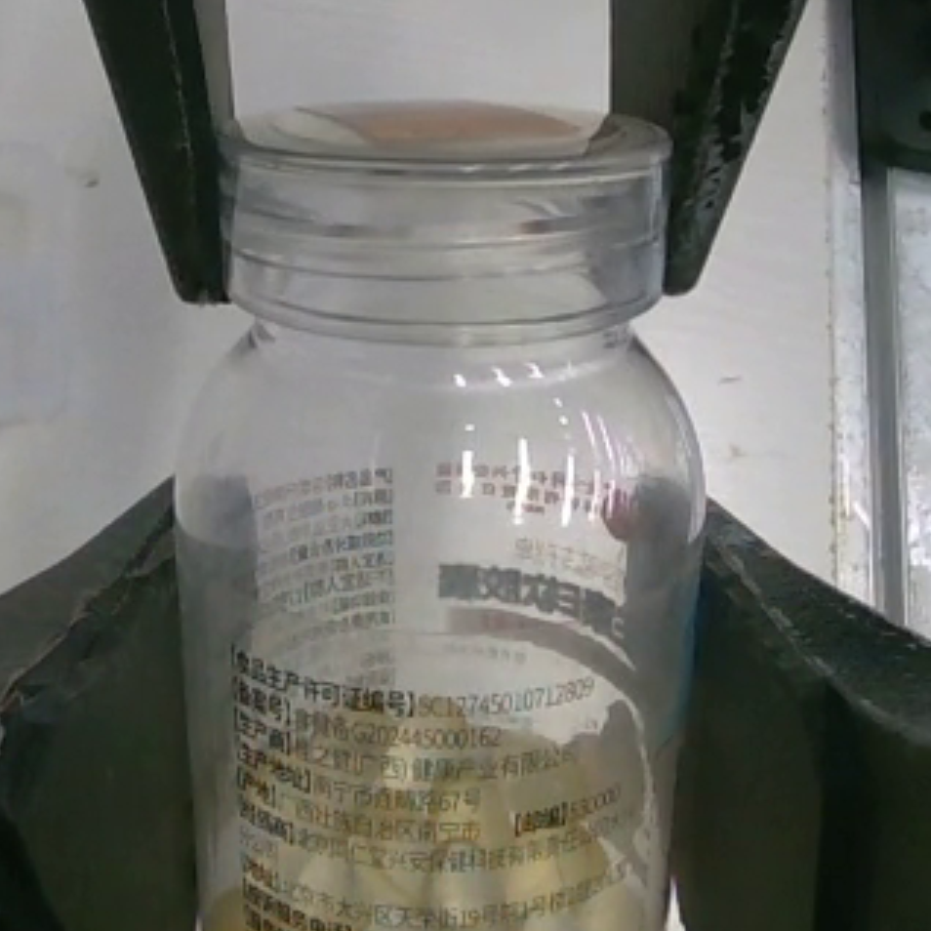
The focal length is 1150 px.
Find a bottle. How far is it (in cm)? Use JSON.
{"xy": [443, 493], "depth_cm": 9.0}
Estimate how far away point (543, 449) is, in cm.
9.2
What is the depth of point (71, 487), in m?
0.245
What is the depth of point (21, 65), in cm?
27.2
